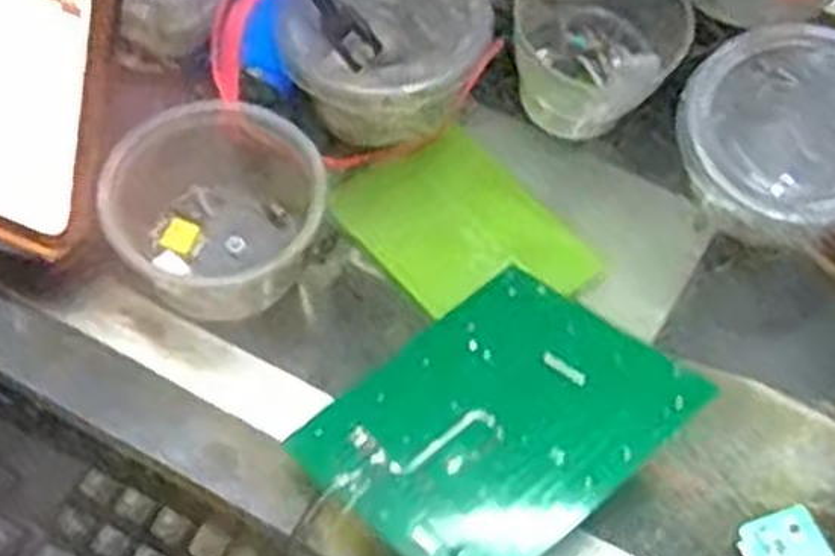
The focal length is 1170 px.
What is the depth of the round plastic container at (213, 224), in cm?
42.8
